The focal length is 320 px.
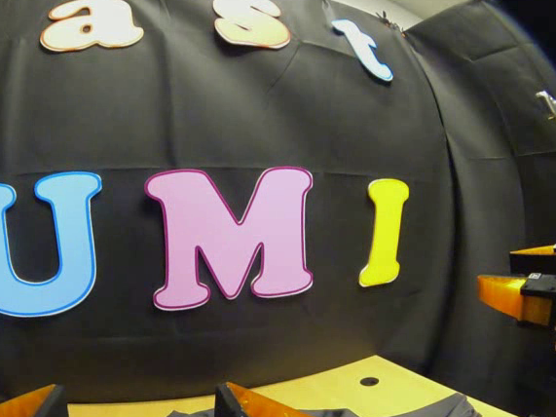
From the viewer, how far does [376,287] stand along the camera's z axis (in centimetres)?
80.9

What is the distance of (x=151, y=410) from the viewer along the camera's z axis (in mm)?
547

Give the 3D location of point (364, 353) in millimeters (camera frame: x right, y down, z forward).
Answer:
(304, 454, 833)

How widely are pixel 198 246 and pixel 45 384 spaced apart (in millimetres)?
535

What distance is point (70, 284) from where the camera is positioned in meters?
0.471

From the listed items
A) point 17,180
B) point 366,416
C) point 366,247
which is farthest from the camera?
point 366,247

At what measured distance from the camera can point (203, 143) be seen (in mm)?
614

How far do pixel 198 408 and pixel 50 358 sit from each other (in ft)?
1.253

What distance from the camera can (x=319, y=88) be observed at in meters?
0.744

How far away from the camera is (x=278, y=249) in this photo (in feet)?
2.174

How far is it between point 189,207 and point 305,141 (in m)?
0.323

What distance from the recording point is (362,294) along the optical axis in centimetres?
78.6

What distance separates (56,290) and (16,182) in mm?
260

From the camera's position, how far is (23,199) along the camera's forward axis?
435 mm

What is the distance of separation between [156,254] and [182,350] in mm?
256

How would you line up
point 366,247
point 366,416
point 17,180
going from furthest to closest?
point 366,247 > point 366,416 > point 17,180

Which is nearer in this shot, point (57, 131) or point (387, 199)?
point (57, 131)

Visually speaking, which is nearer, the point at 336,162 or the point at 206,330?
the point at 206,330

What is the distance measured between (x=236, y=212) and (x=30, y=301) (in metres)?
0.465

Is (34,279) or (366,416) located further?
(366,416)

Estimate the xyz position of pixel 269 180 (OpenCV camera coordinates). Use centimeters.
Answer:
(-1.6, -6.6, 66.4)

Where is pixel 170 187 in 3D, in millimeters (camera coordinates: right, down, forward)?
(-202, -48, 571)

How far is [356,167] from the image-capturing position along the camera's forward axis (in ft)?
2.544
